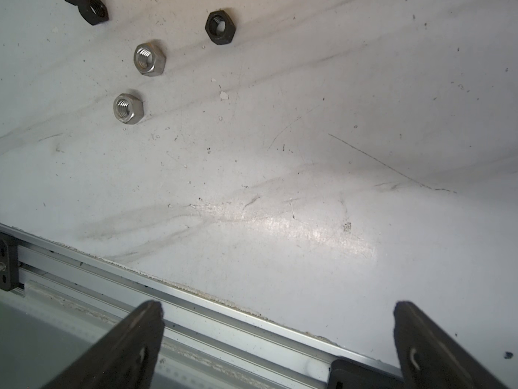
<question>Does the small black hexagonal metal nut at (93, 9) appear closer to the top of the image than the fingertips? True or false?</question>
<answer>True.</answer>
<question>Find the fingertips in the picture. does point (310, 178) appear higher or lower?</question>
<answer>In the picture, point (310, 178) appears higher than the fingertips.</answer>
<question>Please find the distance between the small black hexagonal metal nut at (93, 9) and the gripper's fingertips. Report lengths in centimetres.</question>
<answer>28.8 cm away.</answer>
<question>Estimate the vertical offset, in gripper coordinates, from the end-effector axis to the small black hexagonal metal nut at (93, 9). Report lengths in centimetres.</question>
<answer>You'd move 11.1 cm up.</answer>
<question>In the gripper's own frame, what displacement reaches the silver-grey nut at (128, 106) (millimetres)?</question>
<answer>Move the gripper 148 mm left, 34 mm up and 179 mm forward.</answer>
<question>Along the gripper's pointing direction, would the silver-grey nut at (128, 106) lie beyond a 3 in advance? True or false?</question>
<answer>True.</answer>
